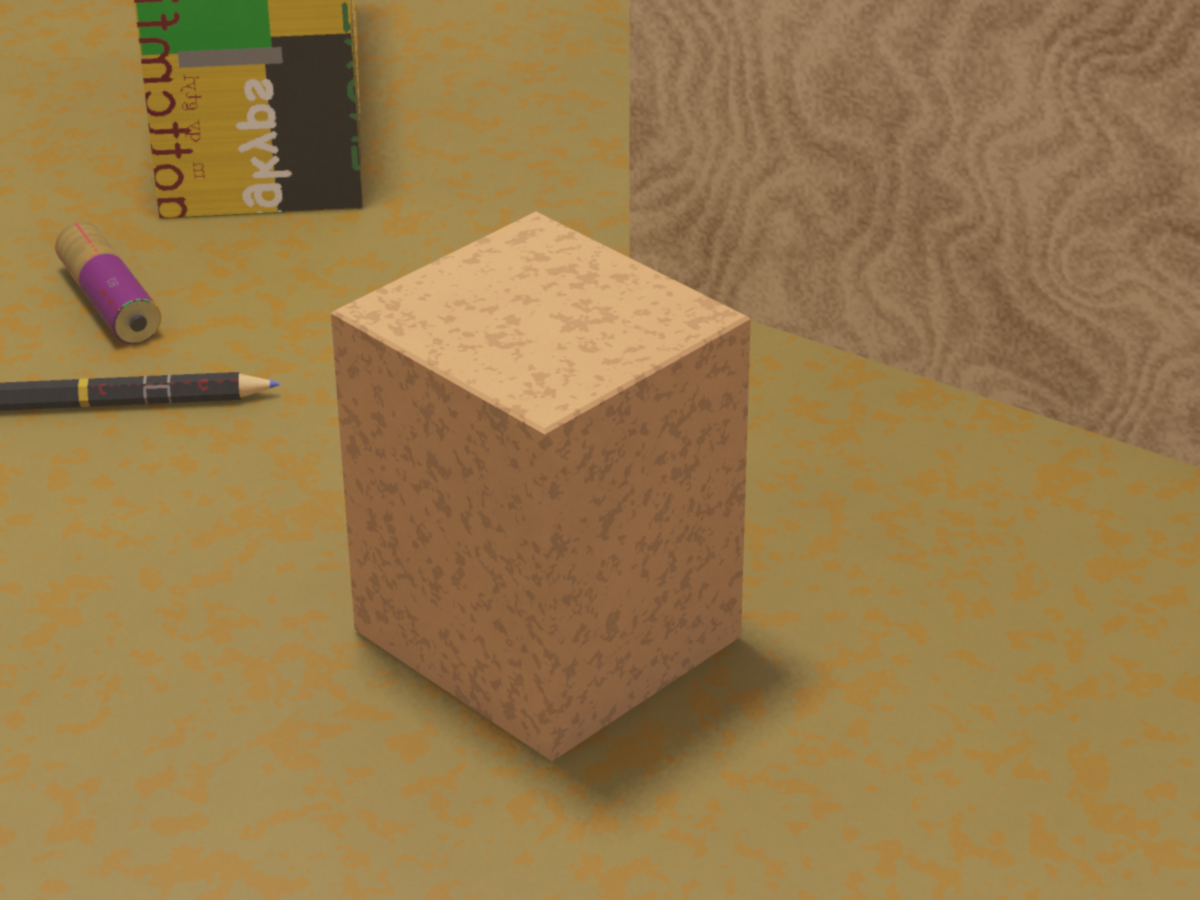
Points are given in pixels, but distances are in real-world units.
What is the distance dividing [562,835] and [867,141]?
0.721 ft

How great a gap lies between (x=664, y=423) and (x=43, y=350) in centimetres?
23.9

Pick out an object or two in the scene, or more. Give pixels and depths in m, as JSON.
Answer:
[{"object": "box", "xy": [544, 477], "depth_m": 0.553}]

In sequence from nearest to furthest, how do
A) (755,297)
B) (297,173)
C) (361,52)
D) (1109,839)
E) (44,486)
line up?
(1109,839)
(44,486)
(755,297)
(297,173)
(361,52)

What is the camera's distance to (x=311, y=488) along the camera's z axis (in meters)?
0.686

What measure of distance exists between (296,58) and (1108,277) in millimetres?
249

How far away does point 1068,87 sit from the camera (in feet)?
2.158

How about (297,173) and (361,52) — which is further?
(361,52)

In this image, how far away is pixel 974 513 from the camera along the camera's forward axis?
2.216 feet

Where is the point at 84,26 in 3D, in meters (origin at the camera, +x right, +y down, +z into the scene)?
(-0.177, -0.146, 0.913)

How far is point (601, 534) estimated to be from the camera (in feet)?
1.888

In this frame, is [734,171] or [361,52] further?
[361,52]

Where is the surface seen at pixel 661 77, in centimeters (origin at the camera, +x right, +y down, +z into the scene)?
(1.7, -10.2, 72.8)

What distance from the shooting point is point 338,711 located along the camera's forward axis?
0.613m

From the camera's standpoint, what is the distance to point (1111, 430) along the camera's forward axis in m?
0.702

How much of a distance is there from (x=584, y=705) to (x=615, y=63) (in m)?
0.345

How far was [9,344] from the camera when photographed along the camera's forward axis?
74.5cm

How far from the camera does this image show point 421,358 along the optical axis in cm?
56.9
